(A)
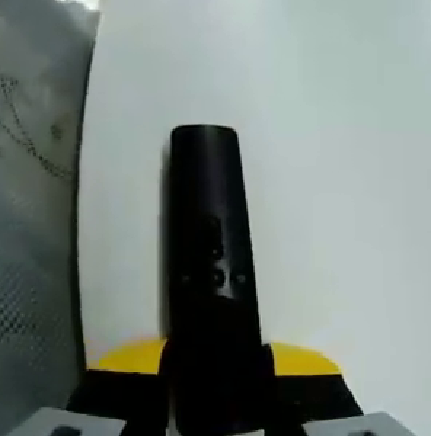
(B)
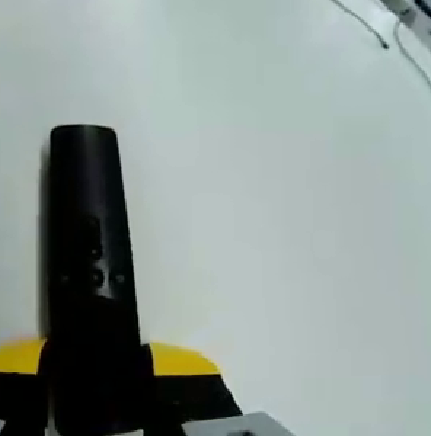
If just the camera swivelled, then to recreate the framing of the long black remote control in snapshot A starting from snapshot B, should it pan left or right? left
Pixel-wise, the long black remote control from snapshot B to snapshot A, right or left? right
